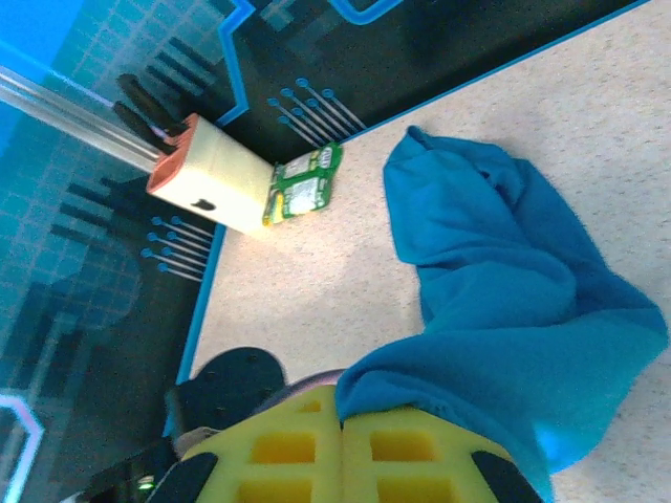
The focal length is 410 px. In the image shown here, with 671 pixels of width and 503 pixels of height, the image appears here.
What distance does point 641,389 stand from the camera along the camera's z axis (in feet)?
1.029

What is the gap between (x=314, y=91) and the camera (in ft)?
2.112

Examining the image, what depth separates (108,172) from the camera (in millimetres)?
811

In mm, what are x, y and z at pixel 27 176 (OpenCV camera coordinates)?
(-544, -139, 713)

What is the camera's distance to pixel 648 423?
11.97 inches

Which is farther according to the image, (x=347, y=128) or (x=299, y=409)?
(x=347, y=128)

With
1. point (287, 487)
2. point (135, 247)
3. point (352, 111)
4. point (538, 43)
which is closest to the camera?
point (287, 487)

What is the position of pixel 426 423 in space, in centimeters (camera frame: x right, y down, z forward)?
(1.6, 2.9, 7.2)

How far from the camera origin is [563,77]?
1.502 feet

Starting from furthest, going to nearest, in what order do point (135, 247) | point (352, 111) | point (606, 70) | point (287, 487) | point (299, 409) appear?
point (135, 247)
point (352, 111)
point (606, 70)
point (299, 409)
point (287, 487)

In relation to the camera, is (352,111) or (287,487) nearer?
(287,487)

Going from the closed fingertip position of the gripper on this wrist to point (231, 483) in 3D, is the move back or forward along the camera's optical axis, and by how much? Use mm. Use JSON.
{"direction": "back", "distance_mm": 36}

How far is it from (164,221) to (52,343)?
310 mm

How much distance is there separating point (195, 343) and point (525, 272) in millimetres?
702

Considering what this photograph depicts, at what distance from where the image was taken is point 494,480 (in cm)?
5.6

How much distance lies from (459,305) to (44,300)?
73.1 centimetres

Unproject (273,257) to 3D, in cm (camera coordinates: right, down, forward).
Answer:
(-11.5, 0.3, 74.0)

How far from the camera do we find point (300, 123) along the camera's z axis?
715mm

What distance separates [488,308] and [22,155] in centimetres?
81.6

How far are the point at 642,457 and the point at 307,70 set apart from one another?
589 millimetres

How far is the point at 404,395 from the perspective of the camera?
0.081 meters

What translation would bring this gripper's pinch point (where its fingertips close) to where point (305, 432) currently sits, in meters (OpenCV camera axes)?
(-0.007, -0.004, -0.022)

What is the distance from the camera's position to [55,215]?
734 millimetres

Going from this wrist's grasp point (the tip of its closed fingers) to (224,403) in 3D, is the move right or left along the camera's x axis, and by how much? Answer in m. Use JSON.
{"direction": "left", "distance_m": 0.064}

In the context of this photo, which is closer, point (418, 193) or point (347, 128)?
point (418, 193)

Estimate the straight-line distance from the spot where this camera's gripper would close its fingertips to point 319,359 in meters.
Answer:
0.488

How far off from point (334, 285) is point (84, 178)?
1.795ft
